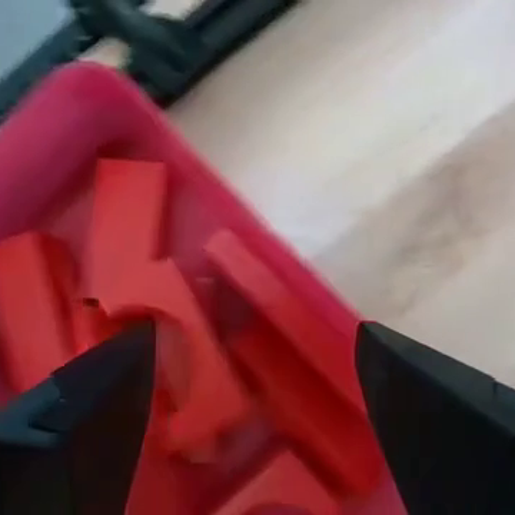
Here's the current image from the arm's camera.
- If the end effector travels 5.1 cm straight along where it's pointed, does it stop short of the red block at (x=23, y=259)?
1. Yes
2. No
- 1
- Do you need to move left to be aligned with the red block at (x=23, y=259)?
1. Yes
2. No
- 1
